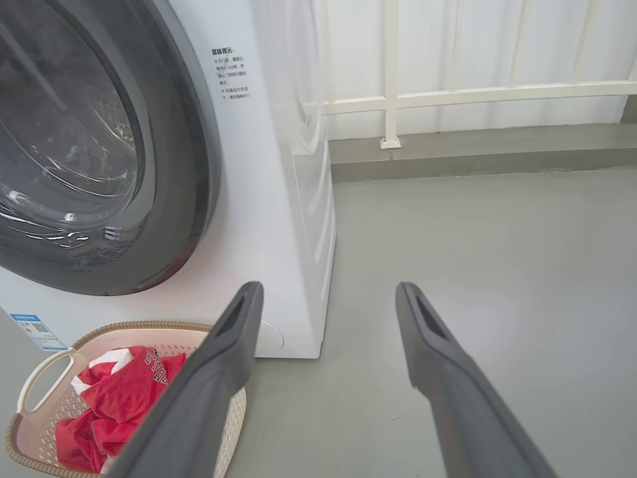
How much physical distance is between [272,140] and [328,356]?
43.4cm

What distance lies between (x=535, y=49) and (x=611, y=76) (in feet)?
0.994

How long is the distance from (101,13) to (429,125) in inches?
51.74

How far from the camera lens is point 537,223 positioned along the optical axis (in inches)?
36.55

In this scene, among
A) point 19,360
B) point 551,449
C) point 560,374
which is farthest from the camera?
point 19,360

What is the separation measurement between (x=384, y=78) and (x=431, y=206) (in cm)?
55.0

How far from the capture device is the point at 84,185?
49.3 cm

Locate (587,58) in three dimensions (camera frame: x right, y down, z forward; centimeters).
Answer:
(93.6, -62.8, 116.3)

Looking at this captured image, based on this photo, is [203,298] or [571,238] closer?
[203,298]

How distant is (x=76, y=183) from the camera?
19.41 inches

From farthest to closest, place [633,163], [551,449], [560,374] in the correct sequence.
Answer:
[633,163]
[560,374]
[551,449]

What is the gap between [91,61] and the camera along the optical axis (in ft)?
1.231

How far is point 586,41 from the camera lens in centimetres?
111.6

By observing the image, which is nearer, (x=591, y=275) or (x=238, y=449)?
(x=238, y=449)

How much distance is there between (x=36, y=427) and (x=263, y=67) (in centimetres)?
57.9

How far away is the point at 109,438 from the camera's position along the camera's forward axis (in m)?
0.422

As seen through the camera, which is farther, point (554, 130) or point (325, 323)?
point (554, 130)

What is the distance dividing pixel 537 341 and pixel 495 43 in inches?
42.46

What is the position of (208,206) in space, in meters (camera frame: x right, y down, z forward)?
(-0.133, -0.039, 0.406)

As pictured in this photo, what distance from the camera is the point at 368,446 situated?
486mm

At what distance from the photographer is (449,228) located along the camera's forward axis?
966 mm

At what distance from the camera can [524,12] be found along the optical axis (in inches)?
42.20

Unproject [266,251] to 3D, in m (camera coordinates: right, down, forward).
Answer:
(-0.074, 0.018, 0.471)
